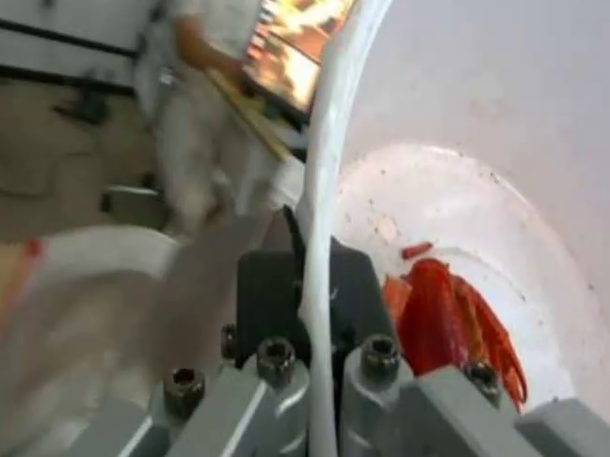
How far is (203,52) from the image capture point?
6.098 ft

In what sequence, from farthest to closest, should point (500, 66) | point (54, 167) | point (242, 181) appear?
point (54, 167), point (242, 181), point (500, 66)

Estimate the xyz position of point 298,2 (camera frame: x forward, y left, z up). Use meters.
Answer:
(1.313, 0.021, 0.482)

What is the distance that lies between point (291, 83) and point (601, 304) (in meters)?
1.175

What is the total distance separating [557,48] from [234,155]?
1538 mm

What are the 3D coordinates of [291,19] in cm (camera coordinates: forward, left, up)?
(131.7, 4.2, 44.8)

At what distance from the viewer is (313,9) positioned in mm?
1321

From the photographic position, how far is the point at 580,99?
21.4cm

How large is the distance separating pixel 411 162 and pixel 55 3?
3072mm

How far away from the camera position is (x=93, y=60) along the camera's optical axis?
2.948 m

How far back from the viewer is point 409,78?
196 mm

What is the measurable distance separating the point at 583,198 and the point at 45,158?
257.5 centimetres

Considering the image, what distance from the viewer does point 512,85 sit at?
0.693 ft

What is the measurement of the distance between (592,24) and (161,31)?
2.105 meters

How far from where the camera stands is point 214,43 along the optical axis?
77.22 inches

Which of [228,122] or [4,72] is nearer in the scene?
[228,122]

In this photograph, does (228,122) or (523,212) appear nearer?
(523,212)

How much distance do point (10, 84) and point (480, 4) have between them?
3077mm

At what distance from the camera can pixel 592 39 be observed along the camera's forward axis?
0.658 feet

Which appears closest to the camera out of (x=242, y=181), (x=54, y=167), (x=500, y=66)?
(x=500, y=66)

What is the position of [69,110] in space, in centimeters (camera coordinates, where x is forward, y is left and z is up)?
(270.4, 146.2, 55.3)

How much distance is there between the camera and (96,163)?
98.40 inches

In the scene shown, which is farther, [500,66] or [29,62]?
[29,62]
